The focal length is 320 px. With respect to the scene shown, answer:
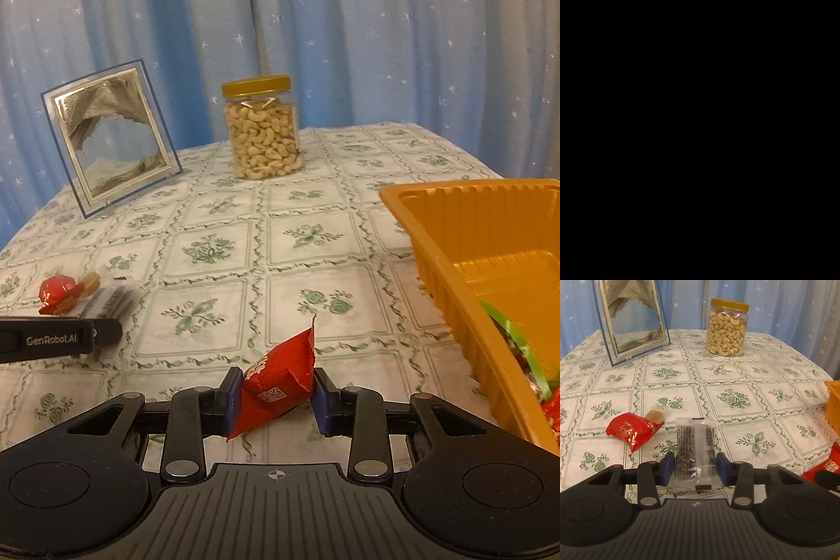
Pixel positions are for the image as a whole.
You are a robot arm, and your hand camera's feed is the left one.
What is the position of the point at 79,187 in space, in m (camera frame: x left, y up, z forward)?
(0.287, 0.137, 0.386)

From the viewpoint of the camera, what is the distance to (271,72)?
22.79 inches

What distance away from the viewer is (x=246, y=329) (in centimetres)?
21.7

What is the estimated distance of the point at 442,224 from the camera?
0.224 meters

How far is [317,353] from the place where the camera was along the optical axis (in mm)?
194

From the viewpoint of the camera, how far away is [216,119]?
62.4 cm

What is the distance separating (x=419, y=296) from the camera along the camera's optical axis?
0.717ft

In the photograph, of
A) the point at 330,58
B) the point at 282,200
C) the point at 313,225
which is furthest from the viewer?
the point at 330,58

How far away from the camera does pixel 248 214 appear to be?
339 millimetres

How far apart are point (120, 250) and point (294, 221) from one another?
7.60 inches

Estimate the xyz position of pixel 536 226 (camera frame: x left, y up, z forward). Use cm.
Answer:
(-23.6, 5.3, 22.4)

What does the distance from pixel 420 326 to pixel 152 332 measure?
0.191 meters

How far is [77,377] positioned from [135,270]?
12.5 centimetres

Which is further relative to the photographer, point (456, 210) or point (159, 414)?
point (456, 210)

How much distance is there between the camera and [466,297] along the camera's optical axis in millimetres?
127

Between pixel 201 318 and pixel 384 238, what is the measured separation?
0.558 feet

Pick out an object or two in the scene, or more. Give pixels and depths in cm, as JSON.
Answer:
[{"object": "red snack packet", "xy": [277, 383], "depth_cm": 12.2}, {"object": "orange tray", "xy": [440, 275], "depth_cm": 14.3}]

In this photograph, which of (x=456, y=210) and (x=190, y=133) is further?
(x=190, y=133)
